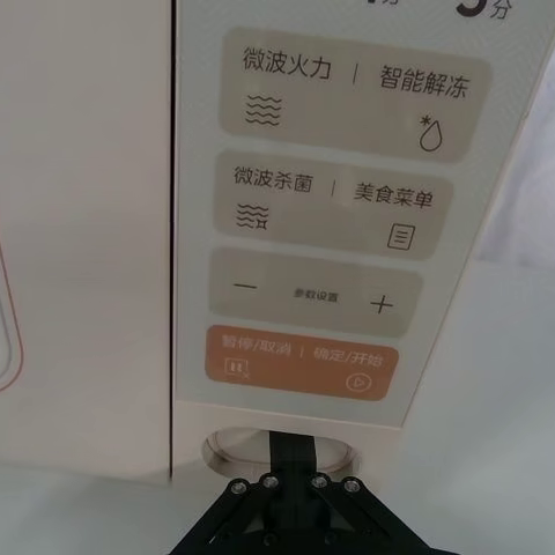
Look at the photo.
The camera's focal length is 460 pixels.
physical length of the orange key: 5.8 cm
the button vs the orange key closest: the orange key
